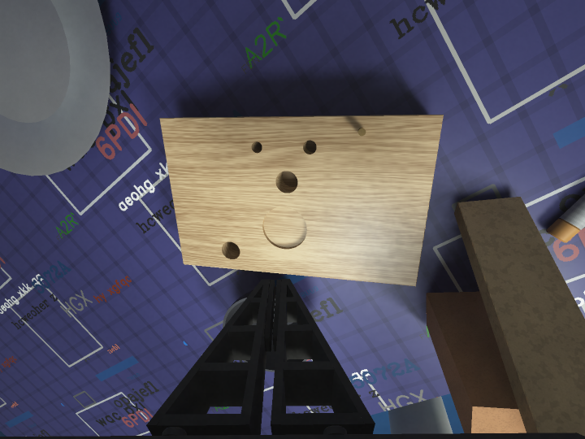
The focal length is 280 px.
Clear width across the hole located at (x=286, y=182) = 1.7 centimetres
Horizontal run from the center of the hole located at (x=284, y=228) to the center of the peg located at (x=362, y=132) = 9.2 centimetres
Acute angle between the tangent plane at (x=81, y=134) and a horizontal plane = 11°
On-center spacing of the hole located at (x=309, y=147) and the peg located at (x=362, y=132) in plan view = 3.7 centimetres
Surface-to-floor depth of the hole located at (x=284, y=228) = 0.3 centimetres
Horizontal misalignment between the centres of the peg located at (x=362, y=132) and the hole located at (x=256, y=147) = 7.5 centimetres
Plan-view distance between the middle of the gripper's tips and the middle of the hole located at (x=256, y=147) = 6.3 centimetres
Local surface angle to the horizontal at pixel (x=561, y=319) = 56°
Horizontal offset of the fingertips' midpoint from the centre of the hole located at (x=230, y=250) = 7.7 centimetres
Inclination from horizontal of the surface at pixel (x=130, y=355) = 0°
